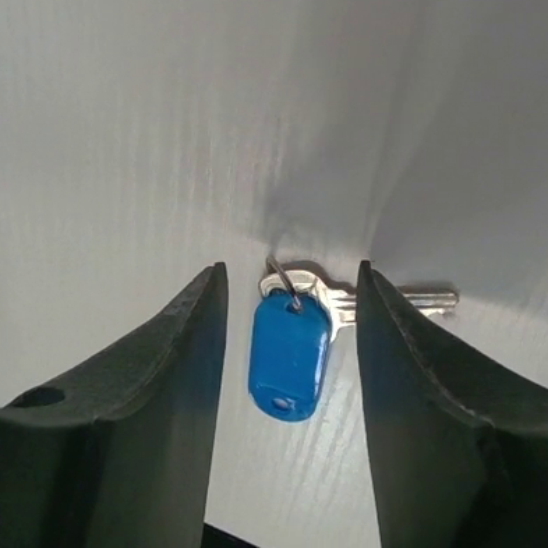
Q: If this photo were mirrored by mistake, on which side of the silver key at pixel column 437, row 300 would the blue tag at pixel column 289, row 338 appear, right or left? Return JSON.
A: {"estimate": "right"}
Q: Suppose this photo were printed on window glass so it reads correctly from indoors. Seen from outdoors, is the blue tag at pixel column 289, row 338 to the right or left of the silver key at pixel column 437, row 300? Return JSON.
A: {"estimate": "right"}
